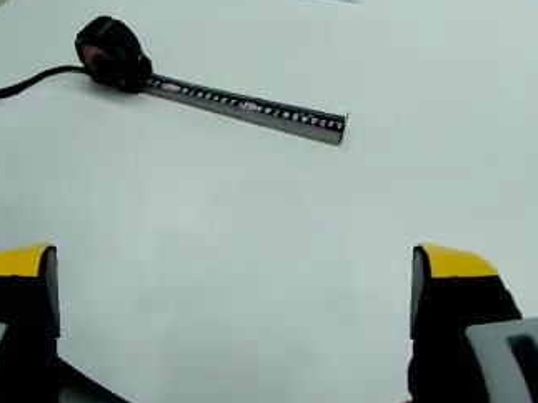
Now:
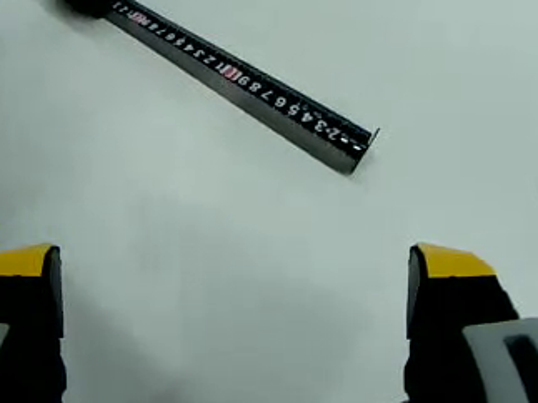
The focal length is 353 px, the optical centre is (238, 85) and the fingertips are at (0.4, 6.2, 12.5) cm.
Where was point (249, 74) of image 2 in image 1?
[261, 104]
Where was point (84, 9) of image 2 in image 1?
[127, 88]
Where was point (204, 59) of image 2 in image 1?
[229, 102]
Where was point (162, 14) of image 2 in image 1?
[187, 81]
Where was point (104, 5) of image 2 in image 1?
[140, 83]
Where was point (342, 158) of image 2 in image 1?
[332, 136]
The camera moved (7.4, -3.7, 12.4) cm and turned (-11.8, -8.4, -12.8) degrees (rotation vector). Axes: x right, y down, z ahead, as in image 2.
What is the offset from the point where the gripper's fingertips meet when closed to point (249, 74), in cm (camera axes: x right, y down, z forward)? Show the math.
Same point in image 1: (261, 104)
Lens distortion: small
Without the rotation = (261, 104) rotated by (11.8, 8.4, 12.8) degrees = (317, 42)
Disparity in x = 317 - 249 = 68 px
Pixels from centre = 317 - 238 = 79 px
Depth = (focal length * move right - pixels from centre * move ahead) / disparity = (353 * 7.4 - 79 * 12.4) / 68 = (2612.2 - 979.6) / 68 = 1632.6 / 68 = 24.0 cm
Right of the camera = (x - centre x) * depth / focal length = (249 - 238) * 24.0 / 353 = 0.7 cm
Down from the camera = (y - centre y) * depth / focal length = (74 - 85) * 24.0 / 353 = -0.7 cm
Offset = (right, down, depth) - fingertips = (0.7, -0.7, 24.0) - (0.4, 6.2, 12.5) = (0.3, -6.9, 11.5) cm
Between the fingers? no
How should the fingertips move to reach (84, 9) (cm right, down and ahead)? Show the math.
Same point in image 1: (127, 88)
Lens distortion: too large to triangulate
Depth by eye ≈ 29.1 cm
Right of the camera ≈ -13.9 cm
Down from the camera ≈ -6.9 cm
Offset = (right, down, depth) - fingertips = (-13.9, -6.9, 29.1) - (0.4, 6.2, 12.5) = (-14.3, -13.1, 16.6) cm
Between the fingers? no
